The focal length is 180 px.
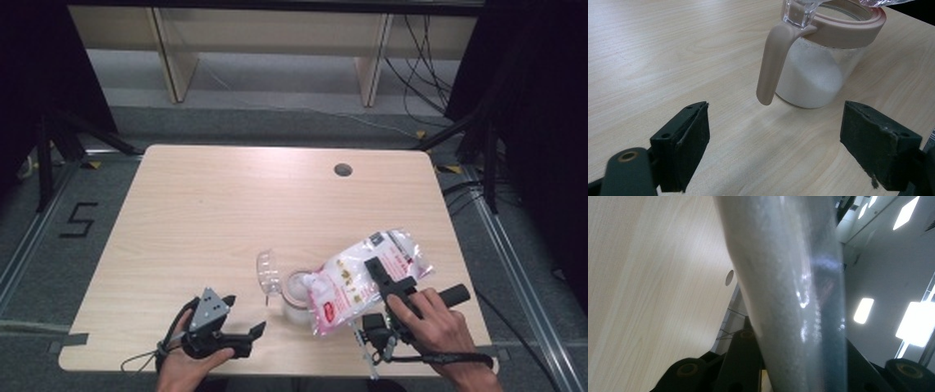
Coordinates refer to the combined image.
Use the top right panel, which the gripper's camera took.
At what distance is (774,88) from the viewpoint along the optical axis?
0.142 m

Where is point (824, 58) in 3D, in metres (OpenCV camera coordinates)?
(0.049, -0.032, 0.140)

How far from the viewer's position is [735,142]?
155 millimetres

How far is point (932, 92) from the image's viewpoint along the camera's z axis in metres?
0.234

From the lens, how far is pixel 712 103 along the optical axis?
0.589 ft

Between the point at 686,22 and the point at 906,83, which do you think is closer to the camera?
the point at 906,83

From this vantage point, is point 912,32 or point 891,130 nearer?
point 891,130

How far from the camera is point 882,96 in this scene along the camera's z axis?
0.217 m

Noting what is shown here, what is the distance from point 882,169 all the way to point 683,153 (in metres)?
0.079

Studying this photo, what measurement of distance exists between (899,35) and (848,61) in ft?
0.915

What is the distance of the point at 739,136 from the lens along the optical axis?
0.159 m

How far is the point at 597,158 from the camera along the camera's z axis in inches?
5.25

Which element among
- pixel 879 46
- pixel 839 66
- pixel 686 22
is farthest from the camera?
pixel 879 46

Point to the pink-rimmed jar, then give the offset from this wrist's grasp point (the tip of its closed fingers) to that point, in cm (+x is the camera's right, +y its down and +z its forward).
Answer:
(827, 57), offset (4.2, -3.9, 2.6)

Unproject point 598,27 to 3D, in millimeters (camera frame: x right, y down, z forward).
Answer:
(-219, -95, 237)

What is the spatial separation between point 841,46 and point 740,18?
225 mm

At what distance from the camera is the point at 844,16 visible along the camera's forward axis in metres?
0.165

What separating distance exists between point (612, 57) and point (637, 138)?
12.1 centimetres
